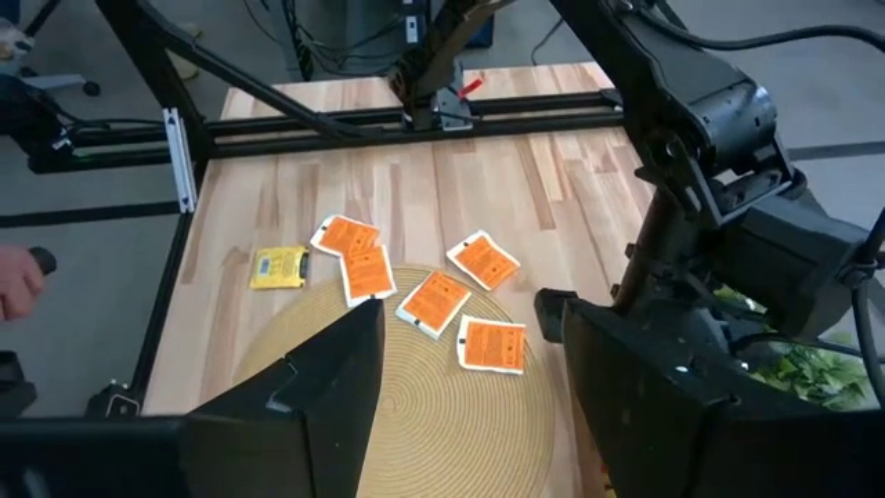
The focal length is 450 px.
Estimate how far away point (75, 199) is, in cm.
180.8
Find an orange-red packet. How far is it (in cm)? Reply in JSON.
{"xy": [432, 305], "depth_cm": 58.0}
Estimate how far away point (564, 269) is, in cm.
61.5
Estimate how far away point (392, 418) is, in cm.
50.6
